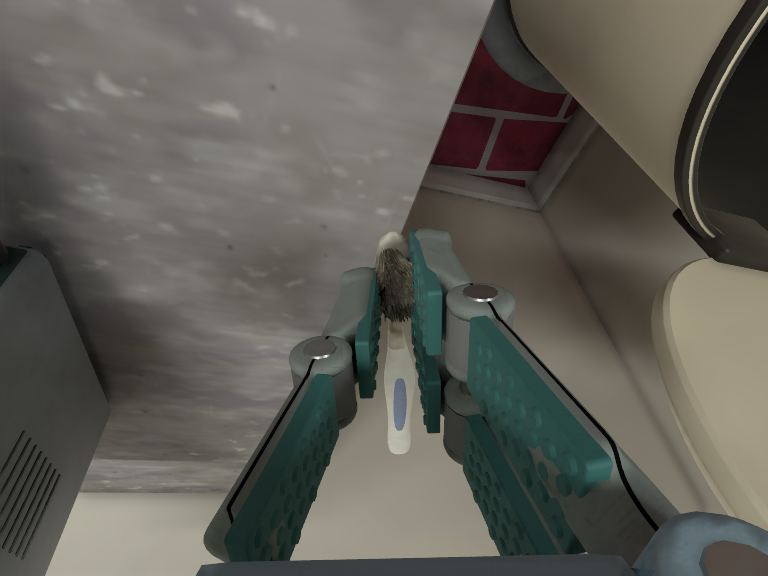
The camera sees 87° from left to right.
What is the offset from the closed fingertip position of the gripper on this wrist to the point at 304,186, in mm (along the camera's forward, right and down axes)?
(44, -38, -52)

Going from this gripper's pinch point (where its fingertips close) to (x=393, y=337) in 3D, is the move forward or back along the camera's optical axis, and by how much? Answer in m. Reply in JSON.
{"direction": "forward", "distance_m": 0.042}

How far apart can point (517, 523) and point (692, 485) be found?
31.06 inches

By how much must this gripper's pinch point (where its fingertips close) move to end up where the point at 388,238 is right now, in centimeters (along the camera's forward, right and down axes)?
(0.4, -0.3, -2.4)

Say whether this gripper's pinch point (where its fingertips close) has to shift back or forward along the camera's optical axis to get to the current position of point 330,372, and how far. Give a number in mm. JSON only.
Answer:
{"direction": "back", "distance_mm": 40}

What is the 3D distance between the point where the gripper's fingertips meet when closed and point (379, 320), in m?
0.007

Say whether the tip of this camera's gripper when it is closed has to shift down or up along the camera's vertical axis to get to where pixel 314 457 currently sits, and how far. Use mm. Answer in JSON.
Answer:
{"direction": "down", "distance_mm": 25}

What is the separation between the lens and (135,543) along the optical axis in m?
0.407

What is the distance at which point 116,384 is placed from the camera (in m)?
0.276

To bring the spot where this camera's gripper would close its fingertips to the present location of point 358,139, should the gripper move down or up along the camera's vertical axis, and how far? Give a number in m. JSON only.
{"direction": "up", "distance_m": 0.067}

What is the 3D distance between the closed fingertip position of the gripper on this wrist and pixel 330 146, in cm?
7.6

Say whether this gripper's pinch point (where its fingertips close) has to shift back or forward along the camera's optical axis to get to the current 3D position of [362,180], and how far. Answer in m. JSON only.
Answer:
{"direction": "forward", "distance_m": 0.044}

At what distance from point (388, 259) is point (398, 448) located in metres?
0.169

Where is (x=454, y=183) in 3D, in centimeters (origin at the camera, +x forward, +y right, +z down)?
(107.9, 18.8, -27.9)

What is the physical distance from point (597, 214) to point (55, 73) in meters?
0.989

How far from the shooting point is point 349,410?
9.8 cm

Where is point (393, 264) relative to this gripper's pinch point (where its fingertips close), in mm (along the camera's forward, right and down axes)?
(0, -1, -15)

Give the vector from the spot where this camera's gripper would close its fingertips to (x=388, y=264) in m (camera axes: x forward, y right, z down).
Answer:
(-0.001, -0.003, -0.015)

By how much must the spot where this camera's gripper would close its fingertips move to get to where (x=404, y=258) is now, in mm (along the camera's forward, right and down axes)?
(3, 3, -18)

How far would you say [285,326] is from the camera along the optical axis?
0.801ft
